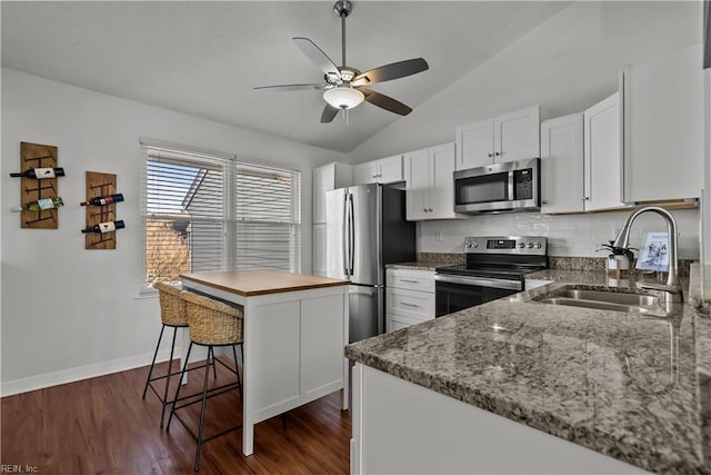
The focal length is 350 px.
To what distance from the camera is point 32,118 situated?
9.14 feet

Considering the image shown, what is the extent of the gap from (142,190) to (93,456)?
2.25 m

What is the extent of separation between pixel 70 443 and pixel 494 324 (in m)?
2.50

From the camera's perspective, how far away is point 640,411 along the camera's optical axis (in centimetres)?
50

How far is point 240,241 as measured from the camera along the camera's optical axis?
3990 mm

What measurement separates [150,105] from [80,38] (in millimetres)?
861

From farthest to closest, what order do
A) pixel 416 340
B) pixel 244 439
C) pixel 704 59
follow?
pixel 244 439 > pixel 704 59 > pixel 416 340

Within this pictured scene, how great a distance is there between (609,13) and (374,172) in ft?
8.45

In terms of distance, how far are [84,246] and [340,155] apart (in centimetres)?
323

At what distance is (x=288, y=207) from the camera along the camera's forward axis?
446 cm

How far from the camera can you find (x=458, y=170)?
346 cm

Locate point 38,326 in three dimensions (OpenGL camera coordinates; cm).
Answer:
(-257, -72, -281)

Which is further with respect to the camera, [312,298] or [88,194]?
[88,194]

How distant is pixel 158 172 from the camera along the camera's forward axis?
11.2ft

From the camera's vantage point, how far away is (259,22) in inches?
104

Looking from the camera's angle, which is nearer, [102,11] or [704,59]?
[704,59]

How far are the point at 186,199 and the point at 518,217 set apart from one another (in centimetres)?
339

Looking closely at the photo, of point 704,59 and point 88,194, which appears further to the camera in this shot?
point 88,194

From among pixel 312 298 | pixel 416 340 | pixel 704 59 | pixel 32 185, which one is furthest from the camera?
pixel 32 185

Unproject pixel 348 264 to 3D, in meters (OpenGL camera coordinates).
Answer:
(-0.08, -0.30, -3.91)

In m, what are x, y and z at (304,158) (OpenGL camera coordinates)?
(-0.67, 1.05, -4.61)

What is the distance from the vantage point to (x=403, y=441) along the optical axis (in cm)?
71

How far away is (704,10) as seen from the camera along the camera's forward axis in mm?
1105
